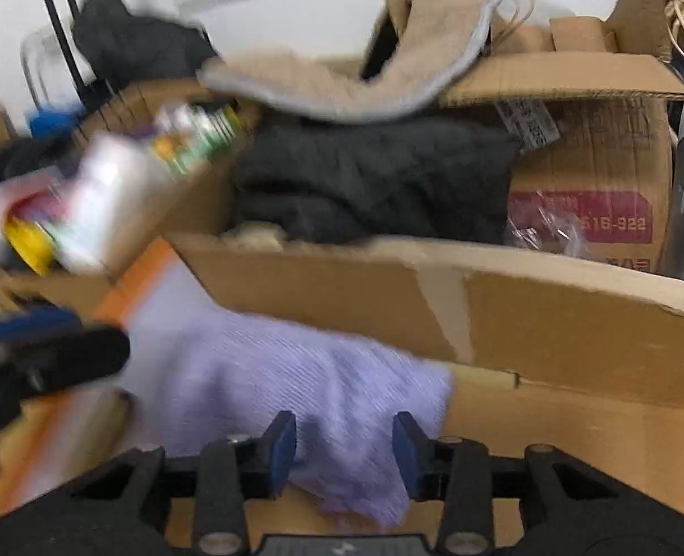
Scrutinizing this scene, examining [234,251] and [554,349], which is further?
[234,251]

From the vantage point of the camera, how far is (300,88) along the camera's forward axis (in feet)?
0.985

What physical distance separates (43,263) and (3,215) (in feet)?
0.323

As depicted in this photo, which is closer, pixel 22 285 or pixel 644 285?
pixel 644 285

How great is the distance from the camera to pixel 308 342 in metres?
0.186

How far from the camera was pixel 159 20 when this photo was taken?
49.7 centimetres

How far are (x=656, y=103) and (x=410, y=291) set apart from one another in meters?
0.275

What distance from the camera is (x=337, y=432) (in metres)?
0.158

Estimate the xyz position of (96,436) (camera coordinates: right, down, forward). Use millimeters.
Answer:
(-111, 68, 154)

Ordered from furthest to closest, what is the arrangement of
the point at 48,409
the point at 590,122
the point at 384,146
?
the point at 590,122 → the point at 384,146 → the point at 48,409

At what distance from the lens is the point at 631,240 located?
0.942ft

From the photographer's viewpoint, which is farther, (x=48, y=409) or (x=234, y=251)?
(x=234, y=251)

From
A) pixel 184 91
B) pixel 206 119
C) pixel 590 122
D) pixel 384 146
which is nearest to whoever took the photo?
pixel 384 146

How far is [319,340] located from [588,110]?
0.919 ft

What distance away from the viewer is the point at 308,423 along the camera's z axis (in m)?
0.162

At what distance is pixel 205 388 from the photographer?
0.572 feet

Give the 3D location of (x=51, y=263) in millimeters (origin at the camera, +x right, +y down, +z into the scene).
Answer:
(-197, -16, 235)

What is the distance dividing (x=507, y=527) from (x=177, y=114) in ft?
1.561

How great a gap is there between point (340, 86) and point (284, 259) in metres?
0.172

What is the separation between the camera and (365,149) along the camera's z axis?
0.781 feet

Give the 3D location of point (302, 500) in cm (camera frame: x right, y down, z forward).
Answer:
(-1.9, 10.1, 17.2)

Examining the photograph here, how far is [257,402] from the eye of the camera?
0.170 m

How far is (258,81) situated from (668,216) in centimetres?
36.2
